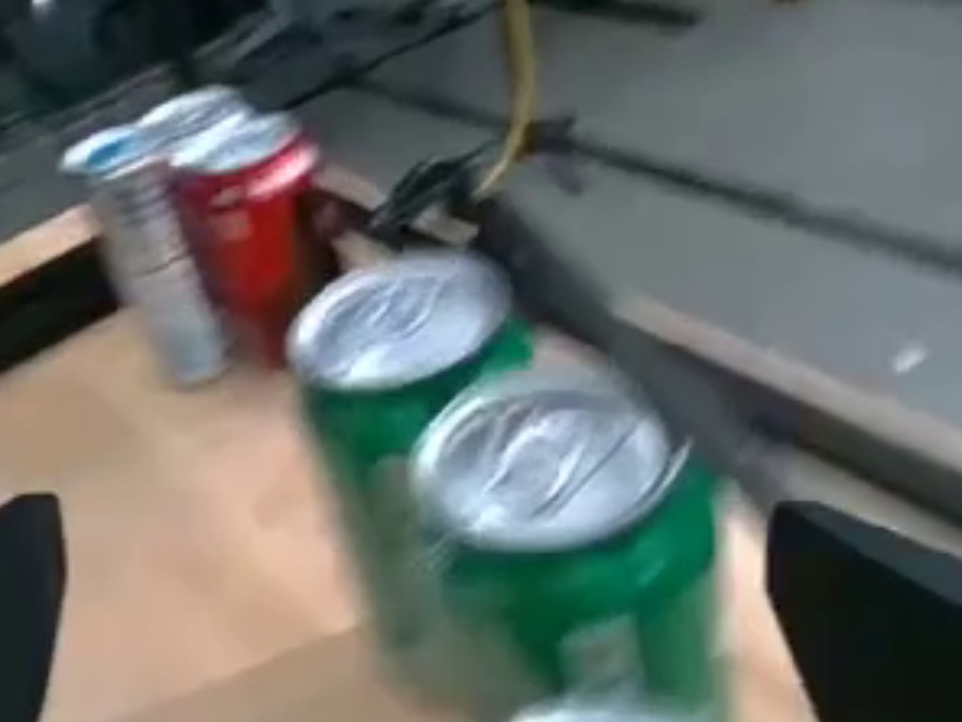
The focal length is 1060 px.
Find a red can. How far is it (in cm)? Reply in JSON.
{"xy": [248, 160], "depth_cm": 50.1}
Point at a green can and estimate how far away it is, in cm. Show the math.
Location: (560, 486)
Endpoints: (438, 550), (715, 541)
Size in the image = sqrt((715 - 438)^2 + (550 - 541)^2) = 277 px
Real size ≈ 5.6 cm
Distance from the camera = focal length * real size / size in the image = 1060 * 5.6 / 277 = 21.4 cm
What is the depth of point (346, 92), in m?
3.431
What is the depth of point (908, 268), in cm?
193.2
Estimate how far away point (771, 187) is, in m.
2.282
